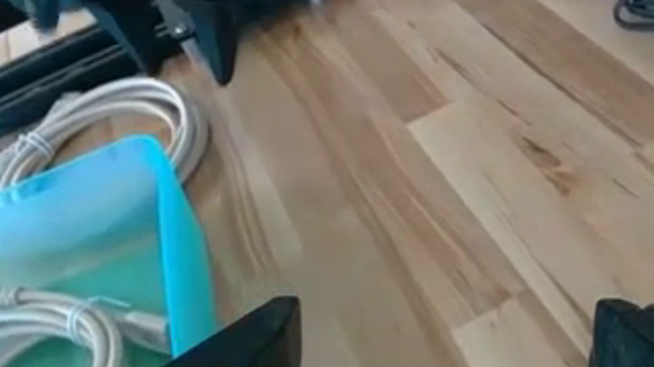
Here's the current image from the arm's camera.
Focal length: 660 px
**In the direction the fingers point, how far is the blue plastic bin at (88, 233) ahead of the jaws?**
around 264 mm

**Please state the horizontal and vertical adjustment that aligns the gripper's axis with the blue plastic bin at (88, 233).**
left: 197 mm, down: 83 mm

